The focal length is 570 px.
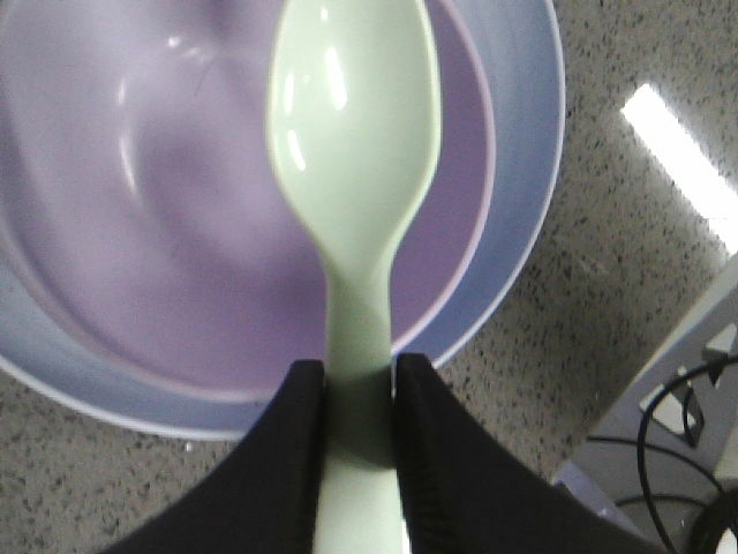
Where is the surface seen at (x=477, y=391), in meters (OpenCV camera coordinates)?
(0.050, 0.057, 0.237)

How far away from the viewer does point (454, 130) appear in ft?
0.713

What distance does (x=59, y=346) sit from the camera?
0.555 feet

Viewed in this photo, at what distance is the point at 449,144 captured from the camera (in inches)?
8.53

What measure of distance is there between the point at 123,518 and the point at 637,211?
24.0 cm

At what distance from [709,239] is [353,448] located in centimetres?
23.1

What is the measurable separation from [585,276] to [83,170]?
0.200 m

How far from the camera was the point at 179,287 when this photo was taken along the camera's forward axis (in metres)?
0.188

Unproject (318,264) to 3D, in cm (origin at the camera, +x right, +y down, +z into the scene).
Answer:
(-1.4, 0.4, 20.5)

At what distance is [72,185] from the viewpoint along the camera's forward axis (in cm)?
18.0

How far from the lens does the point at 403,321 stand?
198mm

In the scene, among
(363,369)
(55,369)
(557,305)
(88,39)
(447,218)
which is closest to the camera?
(363,369)

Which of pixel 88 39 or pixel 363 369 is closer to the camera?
pixel 363 369

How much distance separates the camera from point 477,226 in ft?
0.677

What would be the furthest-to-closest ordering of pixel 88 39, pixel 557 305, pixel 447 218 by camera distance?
pixel 557 305 > pixel 447 218 > pixel 88 39

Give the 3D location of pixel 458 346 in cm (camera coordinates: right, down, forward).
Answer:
(3.3, 3.0, 18.4)

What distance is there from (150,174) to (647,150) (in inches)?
8.16

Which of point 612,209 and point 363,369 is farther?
point 612,209

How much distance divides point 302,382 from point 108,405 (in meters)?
0.089

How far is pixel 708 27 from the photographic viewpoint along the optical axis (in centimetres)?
25.9

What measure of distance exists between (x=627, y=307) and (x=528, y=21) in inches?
5.12

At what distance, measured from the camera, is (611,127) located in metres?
0.248

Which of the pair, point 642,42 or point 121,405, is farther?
point 642,42
